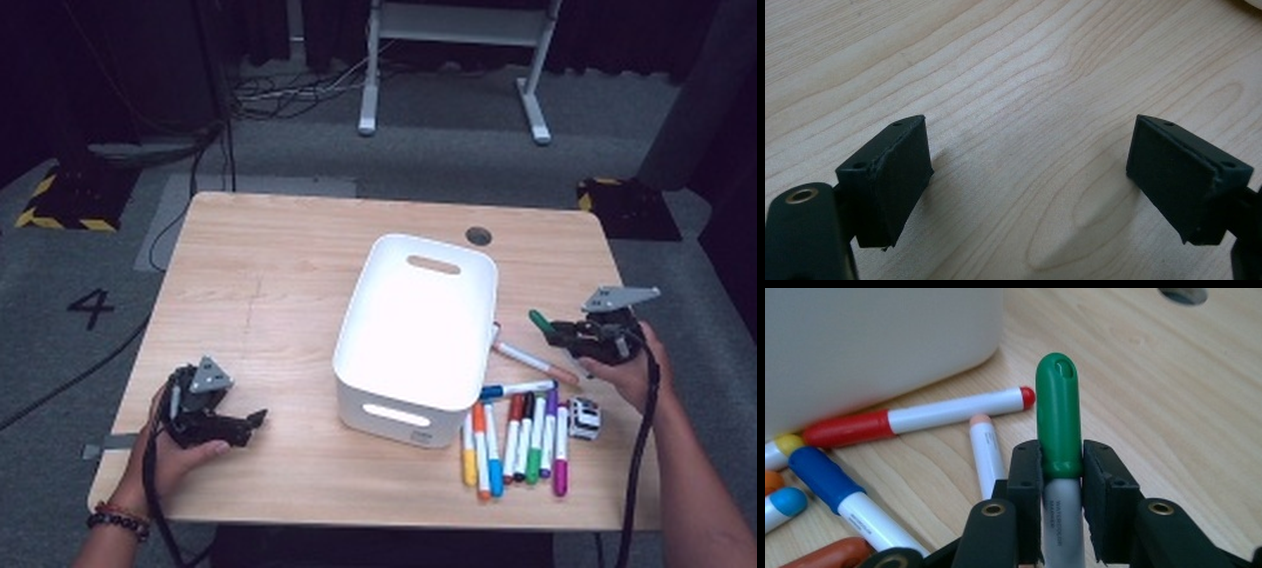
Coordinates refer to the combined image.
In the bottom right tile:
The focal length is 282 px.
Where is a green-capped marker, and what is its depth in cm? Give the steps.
Pixel: (1059, 422)
Endpoints: (1037, 417), (1079, 414)
Apparent size = sqrt((1079 - 1037)**2 + (417 - 414)**2) = 42 px
True size ~ 1.6 cm
Distance from the camera = focal length * true size / apparent size = 282 * 1.6 / 42 = 10.7 cm
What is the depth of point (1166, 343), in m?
0.234
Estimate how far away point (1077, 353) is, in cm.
22.1
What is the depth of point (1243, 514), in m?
0.166
